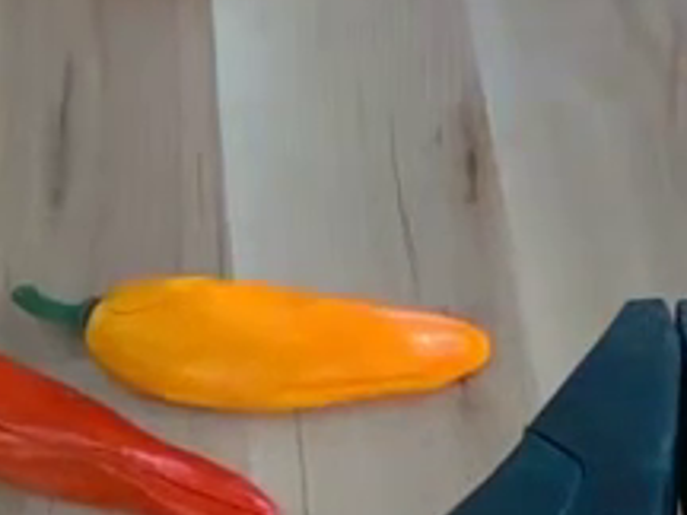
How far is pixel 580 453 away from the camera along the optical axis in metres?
0.070

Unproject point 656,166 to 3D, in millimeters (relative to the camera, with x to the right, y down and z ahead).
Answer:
(54, -16, 173)

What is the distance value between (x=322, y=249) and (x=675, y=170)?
0.062 meters

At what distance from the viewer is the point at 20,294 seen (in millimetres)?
169

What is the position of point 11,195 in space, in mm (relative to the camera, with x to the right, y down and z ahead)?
(-50, -10, 177)

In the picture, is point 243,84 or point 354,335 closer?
point 354,335

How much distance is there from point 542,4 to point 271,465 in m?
0.091

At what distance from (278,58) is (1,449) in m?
0.073

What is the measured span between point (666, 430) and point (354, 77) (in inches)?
4.67

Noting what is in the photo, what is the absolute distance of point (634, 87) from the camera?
178 mm

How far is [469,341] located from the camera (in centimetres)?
16.0

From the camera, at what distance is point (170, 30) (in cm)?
18.4

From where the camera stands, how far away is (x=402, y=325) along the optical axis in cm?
15.9

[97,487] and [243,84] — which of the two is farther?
[243,84]

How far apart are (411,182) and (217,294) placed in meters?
0.037

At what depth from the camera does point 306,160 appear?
0.578 ft

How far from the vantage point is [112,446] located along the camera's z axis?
15.7 cm

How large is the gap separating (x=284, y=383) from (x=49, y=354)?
3.7 centimetres

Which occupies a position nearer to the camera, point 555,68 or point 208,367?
point 208,367

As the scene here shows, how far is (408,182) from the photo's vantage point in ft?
0.572

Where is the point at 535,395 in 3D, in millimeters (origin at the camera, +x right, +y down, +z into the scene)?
(30, 22, 163)
